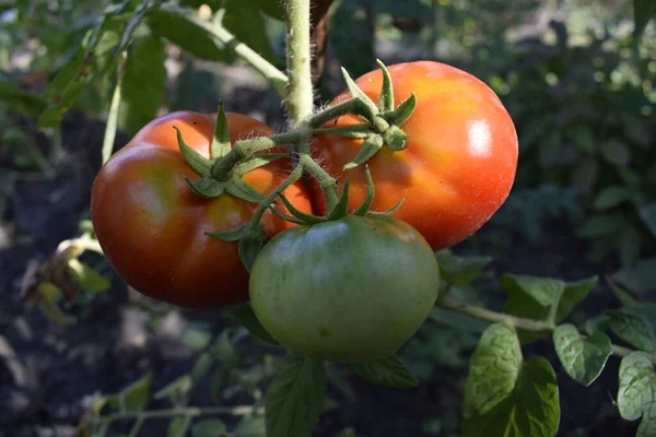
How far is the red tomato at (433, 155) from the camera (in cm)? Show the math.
Edge pixels: (330, 103), (511, 188)
Real span ≈ 6.5 cm
Span in the image = sqrt((511 - 330)^2 + (188 - 103)^2) = 200 px
Focal length ≈ 820 px
Distance = focal length * real span / span in the image = 820 * 6.5 / 200 = 26.6 cm
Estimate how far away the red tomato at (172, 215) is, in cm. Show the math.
Edge pixels: (94, 179), (286, 178)
Real span ≈ 6.2 cm
Span in the image = sqrt((286 - 94)^2 + (179 - 178)^2) = 192 px
Distance = focal length * real span / span in the image = 820 * 6.2 / 192 = 26.5 cm
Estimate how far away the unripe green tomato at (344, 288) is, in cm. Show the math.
Edge pixels: (249, 288), (439, 288)
Real span ≈ 5.2 cm
Span in the image = 439 - 249 = 190 px
Distance = focal length * real span / span in the image = 820 * 5.2 / 190 = 22.4 cm
